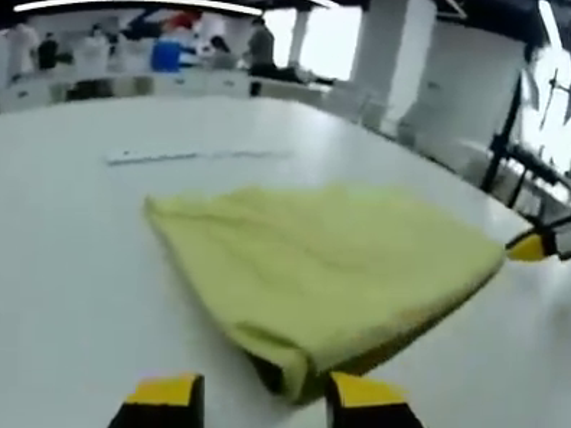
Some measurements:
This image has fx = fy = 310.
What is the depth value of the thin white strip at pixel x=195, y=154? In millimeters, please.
409 mm
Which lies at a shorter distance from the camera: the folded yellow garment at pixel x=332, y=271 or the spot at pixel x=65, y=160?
the folded yellow garment at pixel x=332, y=271
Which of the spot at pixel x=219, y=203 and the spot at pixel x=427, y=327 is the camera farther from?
the spot at pixel x=219, y=203
